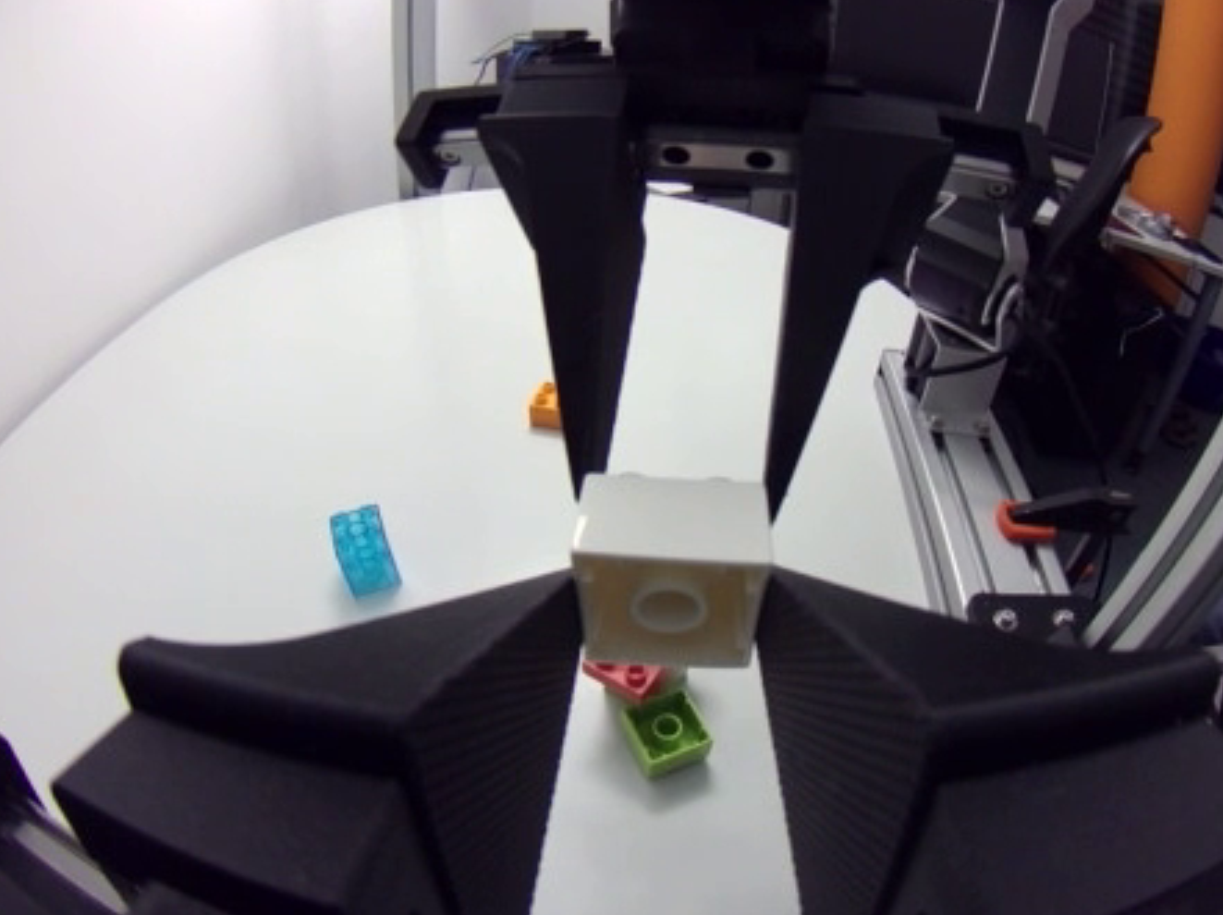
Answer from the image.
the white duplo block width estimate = 3.0 cm
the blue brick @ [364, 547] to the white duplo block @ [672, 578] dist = 27.7 cm
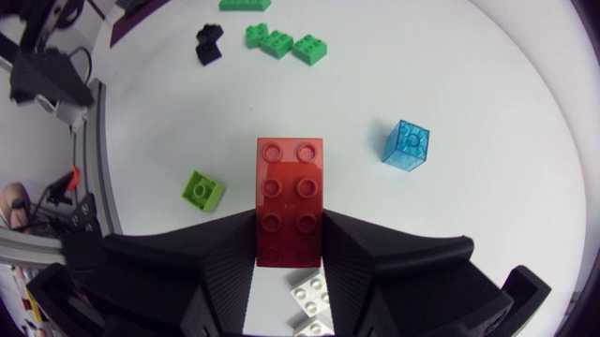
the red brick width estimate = 3.1 cm
